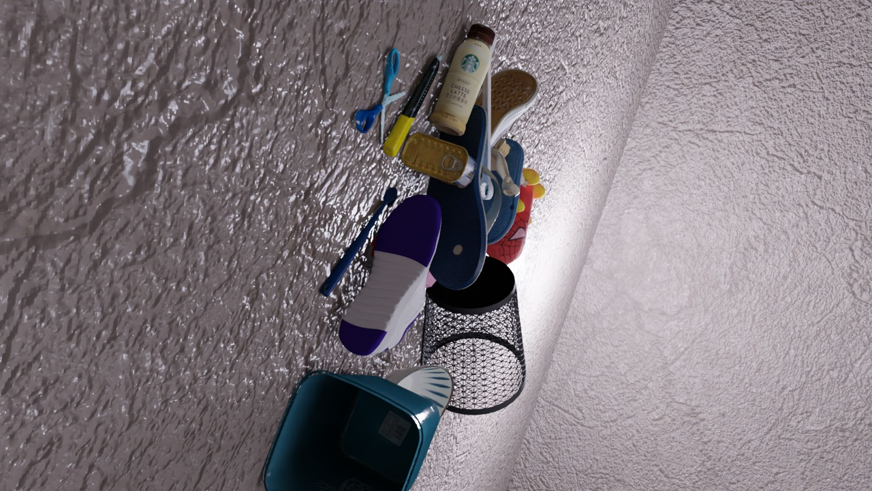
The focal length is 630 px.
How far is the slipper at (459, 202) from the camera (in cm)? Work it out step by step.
Edge pixels: (473, 107), (473, 283)
Actual size across the line of sight ≈ 27.0 cm
Apparent size = 283 − 107 = 176 px
Distance from the camera = focal length × actual size ÷ apparent size = 630 × 27.0 ÷ 176 = 96.6 cm
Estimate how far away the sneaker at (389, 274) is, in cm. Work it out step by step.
Edge pixels: (430, 196), (364, 356)
Actual size across the line of sight ≈ 25.2 cm
Apparent size = √((430 − 364)² + (356 − 196)²) = 173 px
Distance from the camera = focal length × actual size ÷ apparent size = 630 × 25.2 ÷ 173 = 91.8 cm
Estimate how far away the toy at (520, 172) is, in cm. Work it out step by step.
Edge pixels: (515, 137), (519, 186)
Actual size across the line of sight ≈ 10.1 cm
Apparent size = √((519 − 515)² + (186 − 137)²) = 49 px
Distance from the camera = focal length × actual size ÷ apparent size = 630 × 10.1 ÷ 49 = 129.9 cm
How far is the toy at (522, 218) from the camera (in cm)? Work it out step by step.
Edge pixels: (537, 171), (497, 260)
Actual size across the line of sight ≈ 21.2 cm
Apparent size = √((537 − 497)² + (260 − 171)²) = 98 px
Distance from the camera = focal length × actual size ÷ apparent size = 630 × 21.2 ÷ 98 = 136.3 cm
